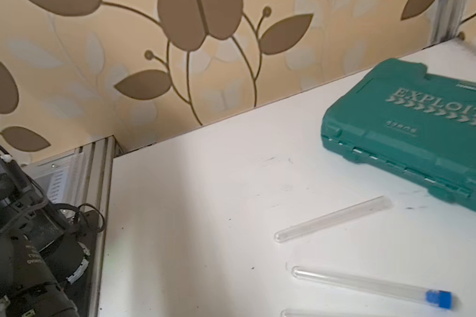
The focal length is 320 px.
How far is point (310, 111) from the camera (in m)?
0.57
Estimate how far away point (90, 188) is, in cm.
59.6
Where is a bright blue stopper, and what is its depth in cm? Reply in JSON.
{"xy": [438, 297], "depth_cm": 32.3}
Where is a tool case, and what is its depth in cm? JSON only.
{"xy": [463, 136], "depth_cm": 38.3}
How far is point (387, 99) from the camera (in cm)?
46.1
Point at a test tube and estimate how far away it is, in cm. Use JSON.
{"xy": [381, 203], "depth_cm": 41.5}
